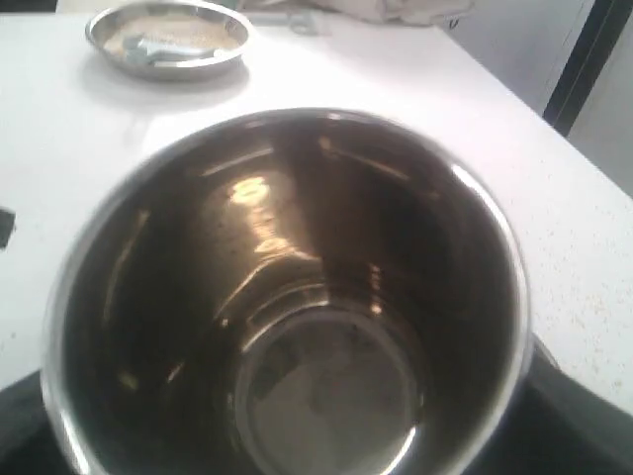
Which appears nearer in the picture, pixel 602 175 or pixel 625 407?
pixel 625 407

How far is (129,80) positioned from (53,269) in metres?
0.338

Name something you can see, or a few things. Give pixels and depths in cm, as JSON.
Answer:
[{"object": "shallow steel dish", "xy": [168, 39], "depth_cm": 72.4}]

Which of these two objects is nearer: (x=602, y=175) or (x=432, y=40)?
(x=602, y=175)

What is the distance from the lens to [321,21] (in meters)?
0.884

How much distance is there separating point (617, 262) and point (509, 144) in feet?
0.675

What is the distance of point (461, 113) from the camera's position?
68.2 centimetres

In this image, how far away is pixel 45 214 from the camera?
0.469 m

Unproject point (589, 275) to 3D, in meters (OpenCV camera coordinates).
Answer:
(0.263, 0.055, 0.471)

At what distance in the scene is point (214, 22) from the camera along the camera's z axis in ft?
2.512

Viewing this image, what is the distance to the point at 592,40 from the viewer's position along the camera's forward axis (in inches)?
44.60

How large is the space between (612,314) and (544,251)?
0.082 m

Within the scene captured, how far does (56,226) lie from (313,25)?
1.919 ft

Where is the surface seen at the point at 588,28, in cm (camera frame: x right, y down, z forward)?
(62.7, -43.5, 112.9)

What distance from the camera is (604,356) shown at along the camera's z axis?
1.328 ft

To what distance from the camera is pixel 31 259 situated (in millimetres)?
427

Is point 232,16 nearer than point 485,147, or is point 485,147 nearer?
point 485,147

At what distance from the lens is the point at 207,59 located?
659 mm
